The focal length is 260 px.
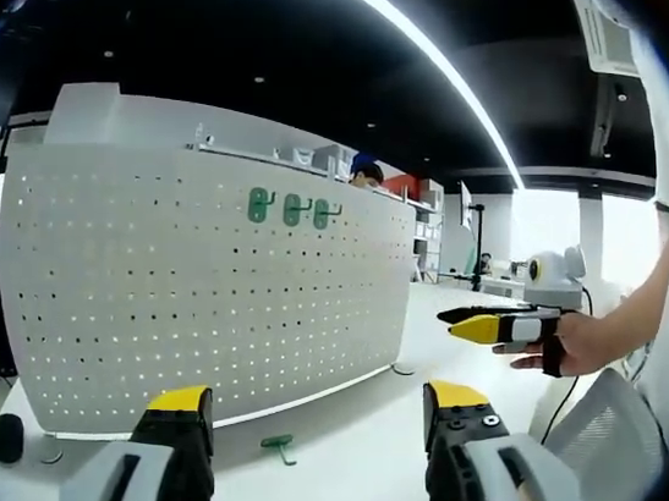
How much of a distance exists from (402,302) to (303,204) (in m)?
0.331

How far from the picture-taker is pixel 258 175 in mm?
311

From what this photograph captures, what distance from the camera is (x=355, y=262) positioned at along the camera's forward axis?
1.441 ft

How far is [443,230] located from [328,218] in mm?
5334

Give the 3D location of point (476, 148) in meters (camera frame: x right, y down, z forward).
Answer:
(2.346, -1.698, 3.562)

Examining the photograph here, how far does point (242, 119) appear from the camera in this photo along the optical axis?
8.604ft

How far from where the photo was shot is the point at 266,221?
32.4 cm

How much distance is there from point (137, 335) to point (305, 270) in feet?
0.800

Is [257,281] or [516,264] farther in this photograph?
[516,264]

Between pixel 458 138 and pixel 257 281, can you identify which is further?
pixel 458 138

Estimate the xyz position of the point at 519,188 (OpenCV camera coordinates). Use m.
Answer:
(4.000, -1.390, 4.434)

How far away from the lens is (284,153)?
300.8 centimetres

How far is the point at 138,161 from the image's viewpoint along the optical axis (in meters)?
0.210

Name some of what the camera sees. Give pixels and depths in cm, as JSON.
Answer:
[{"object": "counter", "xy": [349, 483], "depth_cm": 21.2}, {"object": "single green hook", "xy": [280, 446], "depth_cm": 26.6}, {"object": "white pegboard", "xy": [202, 299], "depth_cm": 27.3}]

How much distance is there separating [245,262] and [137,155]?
0.614ft

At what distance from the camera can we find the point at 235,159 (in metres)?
0.288

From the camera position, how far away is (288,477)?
0.214 m

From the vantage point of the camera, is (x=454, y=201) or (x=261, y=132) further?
(x=454, y=201)
